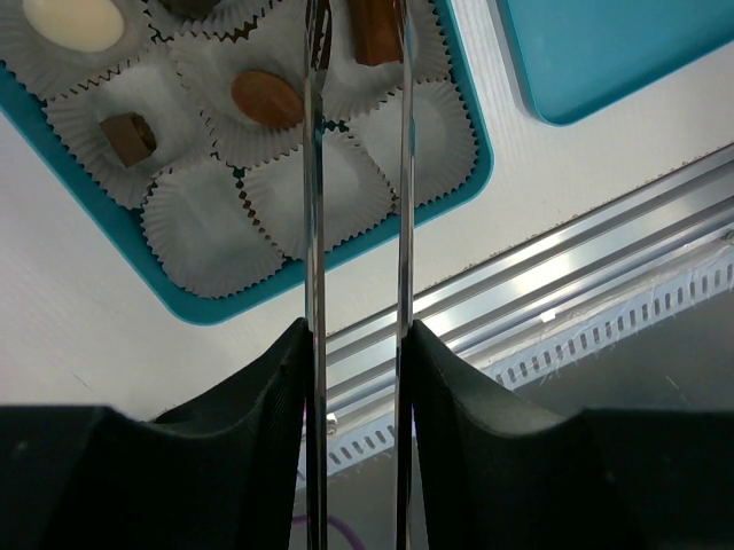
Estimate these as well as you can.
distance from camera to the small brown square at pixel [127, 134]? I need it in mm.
I'd estimate 219 millimetres.
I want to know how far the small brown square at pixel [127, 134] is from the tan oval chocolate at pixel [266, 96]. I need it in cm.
Roughly 7.0 centimetres in a straight line.
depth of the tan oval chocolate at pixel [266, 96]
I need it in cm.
Approximately 22.6 centimetres.
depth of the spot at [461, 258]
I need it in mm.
Somewhere near 315 millimetres.
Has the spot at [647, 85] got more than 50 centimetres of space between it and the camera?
No.
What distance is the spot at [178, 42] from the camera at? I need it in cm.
About 19.6 centimetres.
